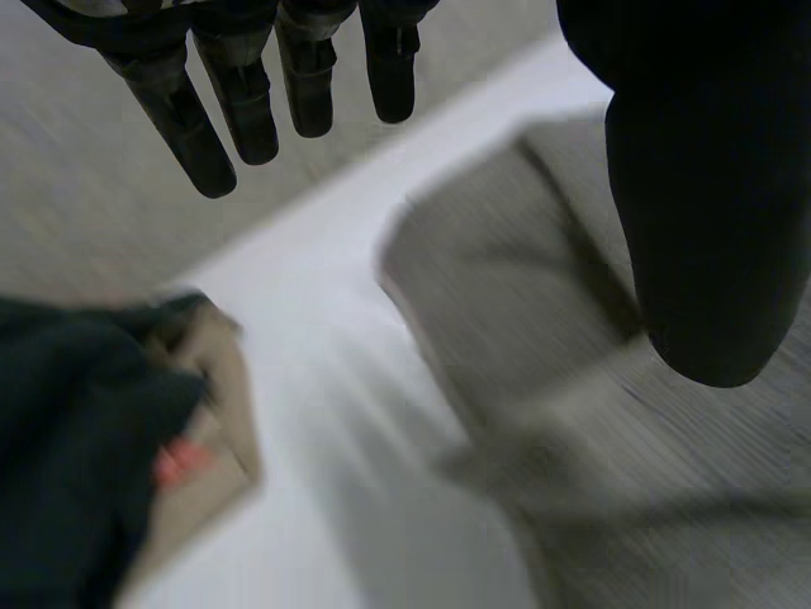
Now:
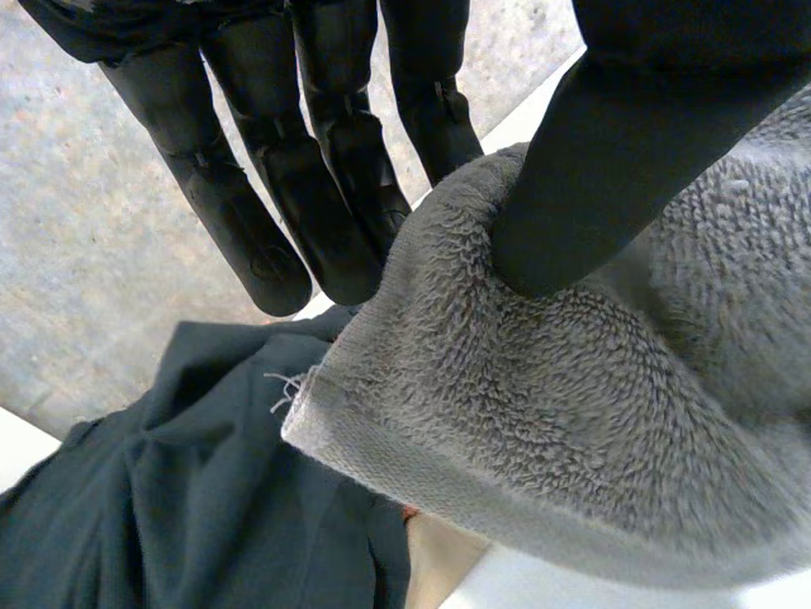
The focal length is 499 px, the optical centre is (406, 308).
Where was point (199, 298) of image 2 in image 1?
[43, 270]
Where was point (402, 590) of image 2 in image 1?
[136, 551]
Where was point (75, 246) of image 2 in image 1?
out of view
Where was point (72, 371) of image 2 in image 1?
out of view
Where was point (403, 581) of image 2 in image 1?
[139, 544]
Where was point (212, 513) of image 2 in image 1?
out of view
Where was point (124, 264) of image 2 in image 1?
out of view
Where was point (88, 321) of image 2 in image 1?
out of view
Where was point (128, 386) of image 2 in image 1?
out of view
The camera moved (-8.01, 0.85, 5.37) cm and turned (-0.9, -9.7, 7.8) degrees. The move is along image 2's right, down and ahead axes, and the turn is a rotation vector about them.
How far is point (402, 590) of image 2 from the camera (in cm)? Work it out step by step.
Same point in image 1: (136, 551)
Lens distortion: small
With the camera's turn undone = (136, 551) rotated by (0.9, 9.7, -7.8) degrees = (270, 552)
Shift in x = 270 − 402 = -132 px
Pixels from centre = 270 − 406 = -136 px
Depth = (focal length × move right − pixels from centre × move ahead) ÷ shift = (499 × (-8.01) − (-136) × 5.37) ÷ (-132) = (-3996.99 − (-730.32)) ÷ (-132) = -3266.67 ÷ (-132) = 24.7 cm
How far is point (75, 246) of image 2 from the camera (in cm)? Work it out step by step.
Same point in image 1: out of view, so can't triangulate
Depth by eye ≈ 51.9 cm
